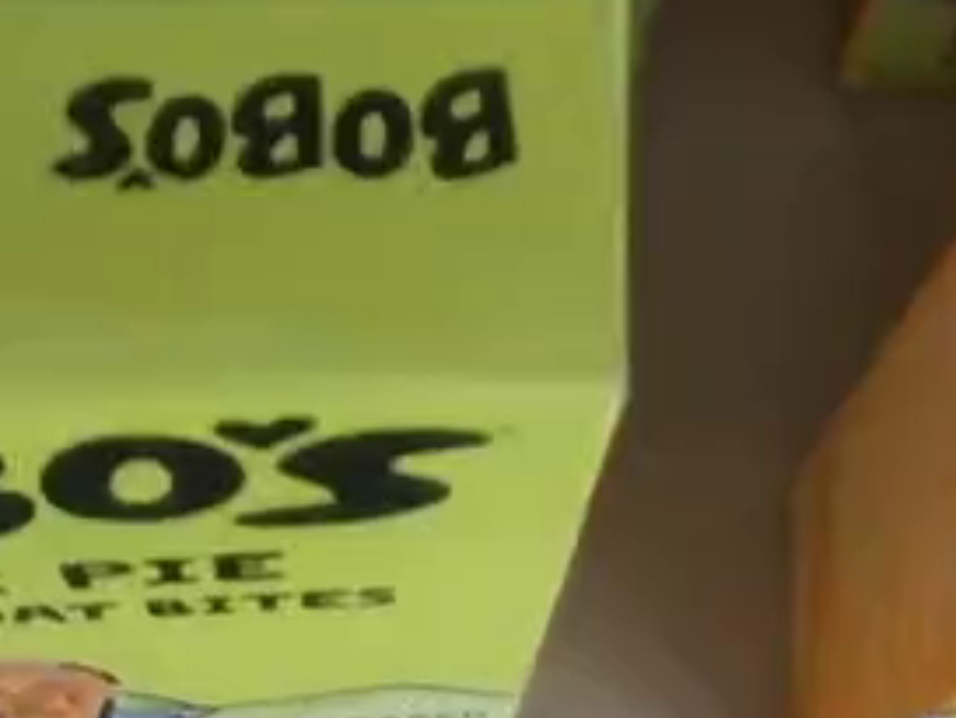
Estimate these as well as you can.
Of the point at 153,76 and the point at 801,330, the point at 801,330 is lower.
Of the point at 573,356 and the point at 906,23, the point at 573,356 is higher.
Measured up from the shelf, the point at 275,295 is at 15.3 centimetres.
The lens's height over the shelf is 31.0 centimetres.
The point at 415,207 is 15.4 centimetres above the shelf.
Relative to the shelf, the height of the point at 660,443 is 0.0 centimetres.
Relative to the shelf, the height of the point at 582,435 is 14.2 centimetres.
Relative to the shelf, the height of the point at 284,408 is 14.8 centimetres.
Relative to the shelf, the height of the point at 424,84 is 15.5 centimetres.
